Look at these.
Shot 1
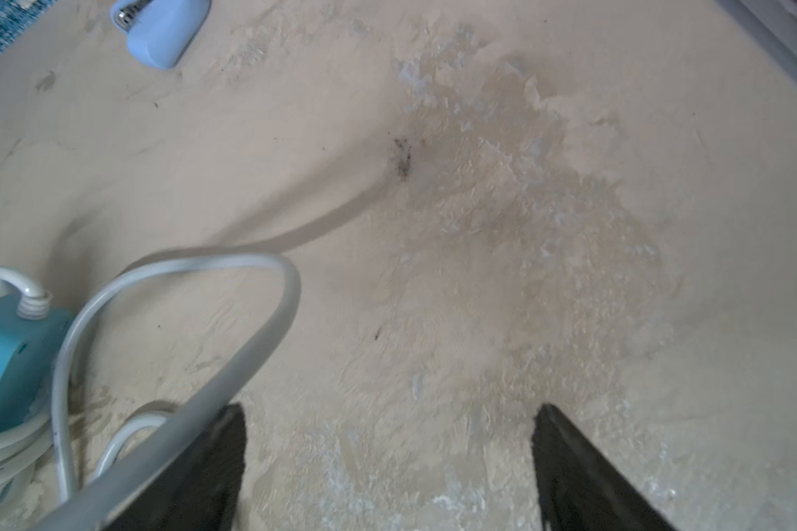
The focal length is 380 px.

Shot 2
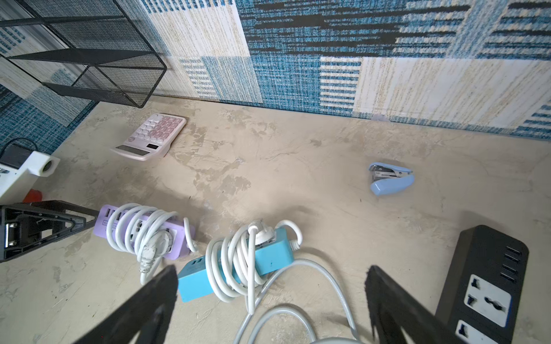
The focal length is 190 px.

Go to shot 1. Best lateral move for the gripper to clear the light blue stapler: right.
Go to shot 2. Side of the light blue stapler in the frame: right.
